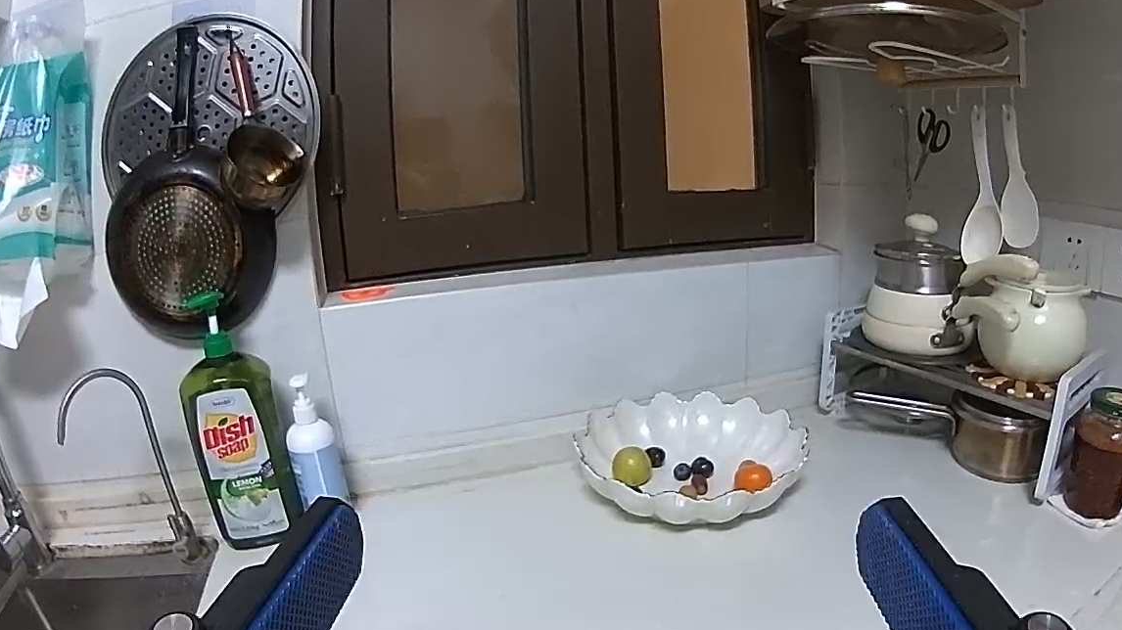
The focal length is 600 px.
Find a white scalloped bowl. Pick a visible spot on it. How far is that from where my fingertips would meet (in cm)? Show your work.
Where the fingertips would meet: at (608, 485), depth ~ 13.1 cm
White scalloped bowl: at (738, 431), depth ~ 79.8 cm
Ahead = object depth - fingertip depth = 79.8 - 13.1 = 66.7 cm
Right of the fingertips ~ 17.5 cm
Down from the fingertips ~ 10.6 cm
Total distance = sqrt(ahead**2 + right**2 + down**2) = sqrt(66.7**2 + 17.5**2 + 10.6**2) = 69.8 cm
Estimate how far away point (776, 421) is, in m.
0.77
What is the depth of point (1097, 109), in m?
0.57
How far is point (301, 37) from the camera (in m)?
0.59
